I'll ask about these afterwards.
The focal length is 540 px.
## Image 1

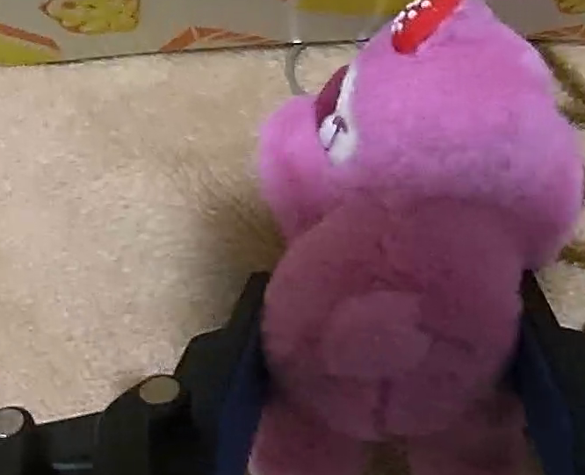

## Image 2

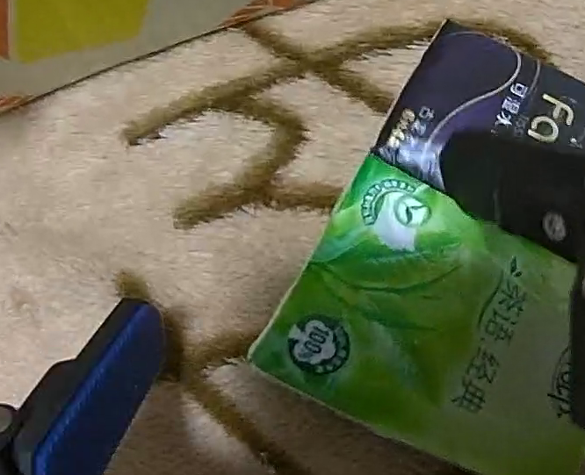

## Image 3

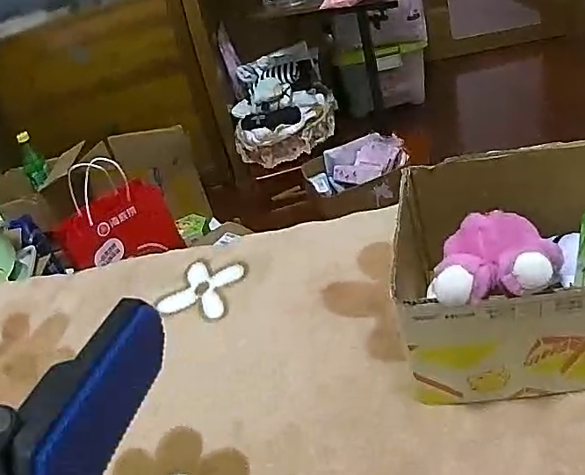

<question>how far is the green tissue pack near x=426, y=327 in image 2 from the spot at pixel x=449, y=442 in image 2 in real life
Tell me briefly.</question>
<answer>~2.4 cm</answer>
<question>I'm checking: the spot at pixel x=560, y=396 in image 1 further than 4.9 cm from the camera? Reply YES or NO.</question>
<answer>YES</answer>
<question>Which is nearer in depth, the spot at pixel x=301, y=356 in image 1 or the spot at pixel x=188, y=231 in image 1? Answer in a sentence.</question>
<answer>It's the spot at pixel x=301, y=356 in image 1.</answer>
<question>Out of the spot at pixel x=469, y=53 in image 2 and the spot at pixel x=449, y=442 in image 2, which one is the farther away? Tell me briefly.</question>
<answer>the spot at pixel x=469, y=53 in image 2</answer>
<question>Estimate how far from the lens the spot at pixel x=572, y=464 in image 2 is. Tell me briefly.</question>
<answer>9.6 cm, roughly.</answer>
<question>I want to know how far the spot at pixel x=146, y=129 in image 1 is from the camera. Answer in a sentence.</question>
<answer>I'd estimate 14.2 cm.</answer>
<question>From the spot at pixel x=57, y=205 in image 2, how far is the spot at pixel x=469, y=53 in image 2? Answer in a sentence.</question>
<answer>The distance is about 12.5 cm.</answer>
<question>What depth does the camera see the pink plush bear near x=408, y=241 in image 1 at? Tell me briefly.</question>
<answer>Close to 9.4 cm.</answer>
